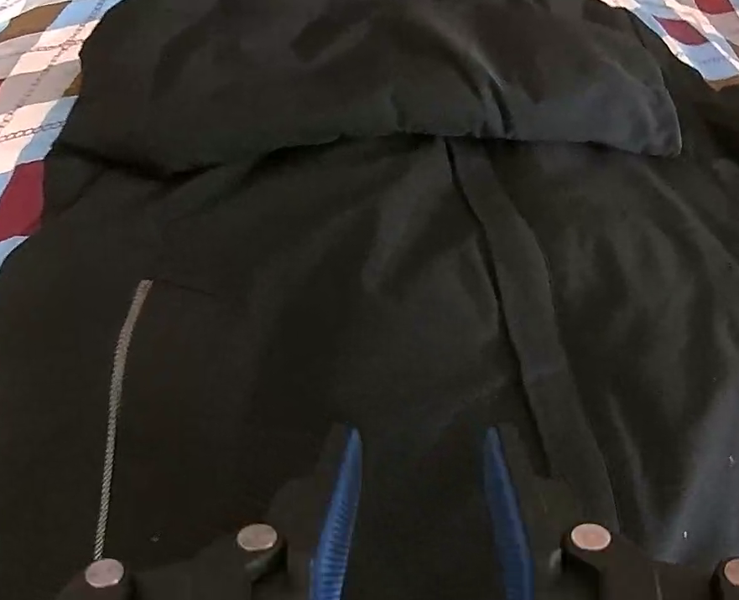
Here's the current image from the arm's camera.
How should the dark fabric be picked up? Pinch a fold and lift gently.
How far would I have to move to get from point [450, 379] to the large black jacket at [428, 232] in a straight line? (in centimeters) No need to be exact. 7cm
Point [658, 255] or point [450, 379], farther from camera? point [658, 255]
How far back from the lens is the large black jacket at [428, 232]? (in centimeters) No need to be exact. 23cm
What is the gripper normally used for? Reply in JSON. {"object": "gripper", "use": "grasping and holding objects"}
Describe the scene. A large piece of black clothing lies spread out, with its top part folded over. Beneath it is a patterned cloth with white, blue, dark red and brown patches. Two blue-tipped gripper fingers reach in from the bottom edge.
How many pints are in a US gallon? 8 pints
